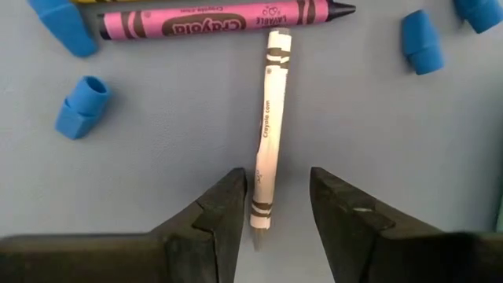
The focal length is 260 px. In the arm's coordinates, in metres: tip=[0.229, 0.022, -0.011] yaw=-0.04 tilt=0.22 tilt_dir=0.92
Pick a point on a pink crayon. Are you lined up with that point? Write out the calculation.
Pink crayon: pixel (220, 19)
Spot straight below the gripper: (275, 184)
Error right in the image ~ -0.023 m
Error up in the image ~ 0.063 m
Image right, in the arm's axes = (cos(yaw), sin(yaw)) = (cos(-0.04), sin(-0.04)) = (0.999, -0.040)
Image up, in the arm's axes = (-sin(yaw), cos(yaw)) = (0.040, 0.999)
Move = error right * image right + error up * image up = -0.023 * (0.999, -0.040) + 0.063 * (0.040, 0.999) = (-0.020, 0.064) m
Goal = tip + move = (0.229, 0.022) + (-0.020, 0.064) = (0.209, 0.086) m
Length of the move = sqrt((-0.020)**2 + 0.064**2) = 0.067 m
Lined up (within 0.02 m)? 0.067 >= 0.02, so no
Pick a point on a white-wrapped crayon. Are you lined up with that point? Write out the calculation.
White-wrapped crayon: pixel (267, 125)
Spot straight below the gripper: (275, 184)
Error right in the image ~ -0.005 m
Error up in the image ~ 0.026 m
Image right, in the arm's axes = (cos(yaw), sin(yaw)) = (cos(-0.04), sin(-0.04)) = (0.999, -0.040)
Image up, in the arm's axes = (-sin(yaw), cos(yaw)) = (0.040, 0.999)
Move = error right * image right + error up * image up = -0.005 * (0.999, -0.040) + 0.026 * (0.040, 0.999) = (-0.004, 0.026) m
Goal = tip + move = (0.229, 0.022) + (-0.004, 0.026) = (0.225, 0.048) m
Length of the move = sqrt((-0.004)**2 + 0.026**2) = 0.026 m
Lined up (within 0.02 m)? 0.026 >= 0.02, so no
